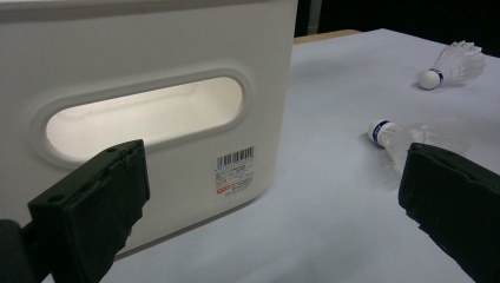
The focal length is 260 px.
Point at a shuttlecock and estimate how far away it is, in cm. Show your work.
Location: (459, 65)
Edge pixels: (447, 47), (454, 83)
Apparent size = √((454 − 447)² + (83 − 47)²) = 37 px
True size ≈ 5.3 cm
Depth = focal length × true size ÷ apparent size = 260 × 5.3 ÷ 37 = 37.2 cm
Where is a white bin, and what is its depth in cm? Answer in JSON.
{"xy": [162, 72], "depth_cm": 10.6}
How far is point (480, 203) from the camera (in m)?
0.063
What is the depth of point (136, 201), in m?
0.079
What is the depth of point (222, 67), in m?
0.119
